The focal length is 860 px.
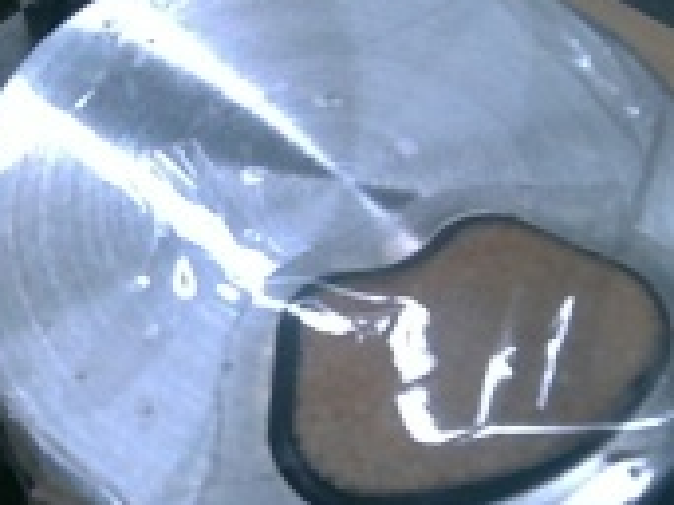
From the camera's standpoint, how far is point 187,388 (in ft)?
0.219

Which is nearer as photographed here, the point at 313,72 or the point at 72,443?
the point at 72,443

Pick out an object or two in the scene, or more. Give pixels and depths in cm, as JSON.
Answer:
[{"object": "foil-lidded jar", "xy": [344, 242], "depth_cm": 7.5}]

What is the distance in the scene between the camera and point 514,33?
0.298 feet

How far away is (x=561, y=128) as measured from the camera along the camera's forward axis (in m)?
0.084

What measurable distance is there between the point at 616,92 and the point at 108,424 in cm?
5.8

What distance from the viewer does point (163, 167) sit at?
0.077 m

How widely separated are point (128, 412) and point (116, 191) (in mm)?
21

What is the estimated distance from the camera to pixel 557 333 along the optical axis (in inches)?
2.88

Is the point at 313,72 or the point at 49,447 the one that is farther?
the point at 313,72

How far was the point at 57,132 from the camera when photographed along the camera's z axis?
0.078m

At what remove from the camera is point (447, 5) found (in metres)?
0.092

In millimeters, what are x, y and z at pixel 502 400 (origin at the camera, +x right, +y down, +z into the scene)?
(13, 12, 69)

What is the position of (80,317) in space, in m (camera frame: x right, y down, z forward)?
(-0.021, 0.005, 0.069)

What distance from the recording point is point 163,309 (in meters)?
0.070

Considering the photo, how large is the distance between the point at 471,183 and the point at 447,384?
0.020m
